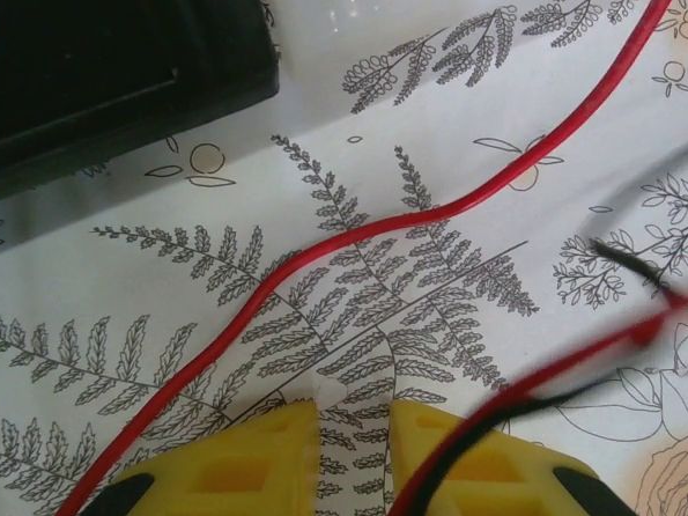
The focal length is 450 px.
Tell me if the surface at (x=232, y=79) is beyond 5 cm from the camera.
yes
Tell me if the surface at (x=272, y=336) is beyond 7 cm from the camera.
yes
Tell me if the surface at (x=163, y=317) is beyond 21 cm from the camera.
no
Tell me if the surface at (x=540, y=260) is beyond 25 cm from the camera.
no
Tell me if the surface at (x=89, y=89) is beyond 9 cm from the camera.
no
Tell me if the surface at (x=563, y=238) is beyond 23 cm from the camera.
no
